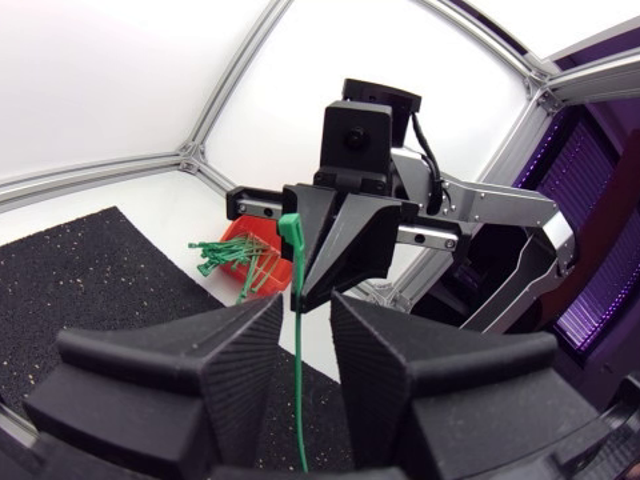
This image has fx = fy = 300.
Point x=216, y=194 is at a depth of 80 centimeters.
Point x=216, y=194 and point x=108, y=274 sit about 47 centimeters from each other.
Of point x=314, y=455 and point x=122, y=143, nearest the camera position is point x=314, y=455.
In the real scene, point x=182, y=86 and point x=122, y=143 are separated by 20 centimeters, point to point.
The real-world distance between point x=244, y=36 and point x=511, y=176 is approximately 79 centimeters.
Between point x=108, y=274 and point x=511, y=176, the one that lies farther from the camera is point x=511, y=176.
